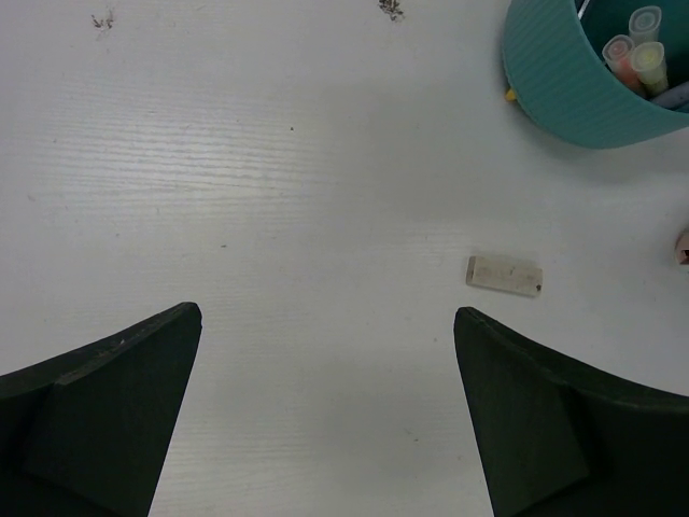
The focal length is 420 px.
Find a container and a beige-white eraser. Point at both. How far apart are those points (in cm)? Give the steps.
Container: pixel (565, 88), depth: about 25.1 cm
Beige-white eraser: pixel (506, 275), depth: about 30.2 cm
Offset across the image: about 11.5 cm
Depth offset = 30.2 - 25.1 = 5.1 cm
Distance = sqrt(offset across the image^2 + depth offset^2) = sqrt(11.5^2 + 5.1^2) = 12.6 cm
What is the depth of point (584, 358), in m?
0.32
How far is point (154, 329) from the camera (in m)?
0.12
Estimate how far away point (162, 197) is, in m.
0.28
